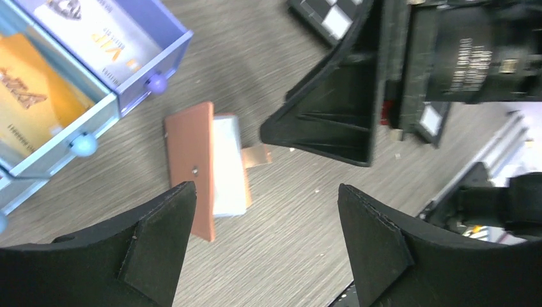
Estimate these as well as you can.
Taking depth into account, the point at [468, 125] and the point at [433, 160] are 5 inches apart.
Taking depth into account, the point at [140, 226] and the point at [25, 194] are 7 inches apart.
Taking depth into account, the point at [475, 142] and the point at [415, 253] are 22 inches apart.
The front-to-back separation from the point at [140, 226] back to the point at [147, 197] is 7 inches.
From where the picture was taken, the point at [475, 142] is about 20 inches away.
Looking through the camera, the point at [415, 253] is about 3 inches away.
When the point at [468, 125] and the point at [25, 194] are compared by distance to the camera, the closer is the point at [25, 194].
